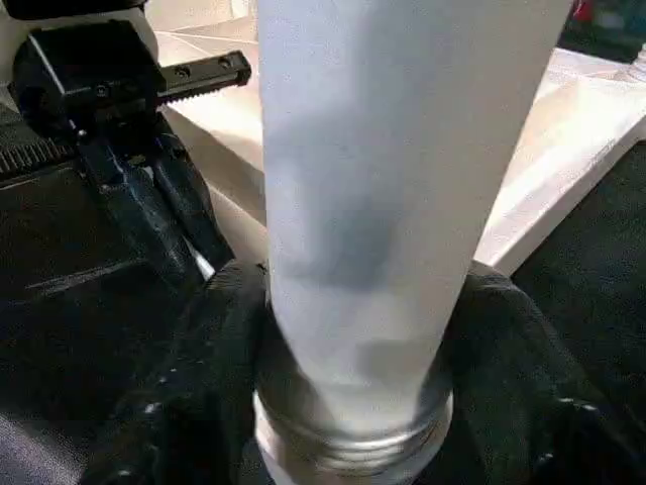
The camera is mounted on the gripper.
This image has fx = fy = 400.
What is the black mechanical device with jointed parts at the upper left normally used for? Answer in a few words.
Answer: Gripping and moving things
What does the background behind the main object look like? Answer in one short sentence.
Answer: There are pale, angular surfaces with darker areas around them.
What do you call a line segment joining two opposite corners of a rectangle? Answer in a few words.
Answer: A diagonal
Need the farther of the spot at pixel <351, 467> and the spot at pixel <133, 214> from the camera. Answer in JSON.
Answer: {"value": "spot at pixel <133, 214>"}
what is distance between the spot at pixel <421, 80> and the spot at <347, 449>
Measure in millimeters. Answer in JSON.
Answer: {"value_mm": 79}
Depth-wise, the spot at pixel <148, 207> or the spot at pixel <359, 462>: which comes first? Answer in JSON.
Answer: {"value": "spot at pixel <359, 462>"}
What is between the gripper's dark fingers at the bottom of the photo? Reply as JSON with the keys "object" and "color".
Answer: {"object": "smooth cylindrical object with a ridged ring near its lower end", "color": "light grey"}
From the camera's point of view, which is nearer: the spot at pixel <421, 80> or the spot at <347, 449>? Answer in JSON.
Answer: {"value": "spot at pixel <421, 80>"}
